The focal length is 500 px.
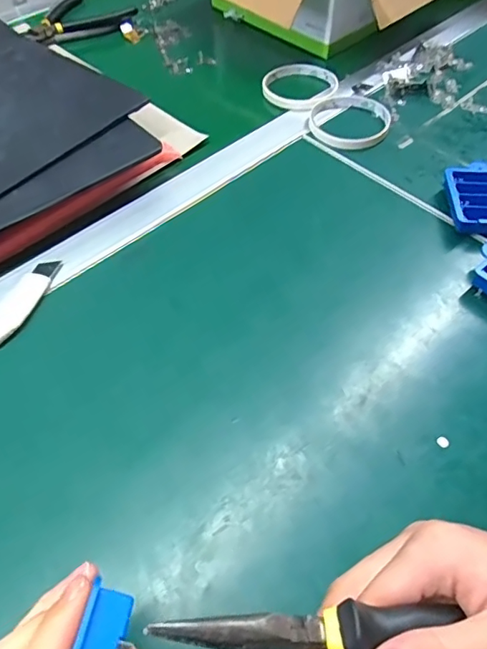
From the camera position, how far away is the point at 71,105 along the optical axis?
0.469 m

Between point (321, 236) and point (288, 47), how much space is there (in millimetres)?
329

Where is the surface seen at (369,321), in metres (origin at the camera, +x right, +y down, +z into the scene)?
(0.098, -0.002, 0.386)

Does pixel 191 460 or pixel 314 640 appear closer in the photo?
pixel 314 640

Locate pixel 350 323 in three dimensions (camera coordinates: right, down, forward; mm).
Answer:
(83, -1, 385)

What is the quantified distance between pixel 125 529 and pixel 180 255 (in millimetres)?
220

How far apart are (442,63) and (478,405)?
17.06 inches

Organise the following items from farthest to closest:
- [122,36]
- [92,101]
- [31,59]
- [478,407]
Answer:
[122,36], [31,59], [92,101], [478,407]

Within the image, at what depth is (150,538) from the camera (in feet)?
0.956

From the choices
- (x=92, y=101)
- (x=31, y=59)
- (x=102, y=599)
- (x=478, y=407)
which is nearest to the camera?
(x=102, y=599)

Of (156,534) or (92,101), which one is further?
(92,101)

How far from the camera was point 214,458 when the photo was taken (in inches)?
12.66

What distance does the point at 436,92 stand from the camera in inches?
21.72

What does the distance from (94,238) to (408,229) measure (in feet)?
0.906

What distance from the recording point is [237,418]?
1.105ft

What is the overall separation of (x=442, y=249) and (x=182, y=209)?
22.9 cm

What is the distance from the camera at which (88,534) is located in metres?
0.295

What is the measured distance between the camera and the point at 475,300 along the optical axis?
0.399 metres

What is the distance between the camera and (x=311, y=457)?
1.047 feet

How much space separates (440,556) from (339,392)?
0.487ft

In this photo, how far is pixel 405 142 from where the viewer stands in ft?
1.643

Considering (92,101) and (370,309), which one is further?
(92,101)

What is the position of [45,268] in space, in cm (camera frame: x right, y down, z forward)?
(-16.1, -4.6, 40.6)
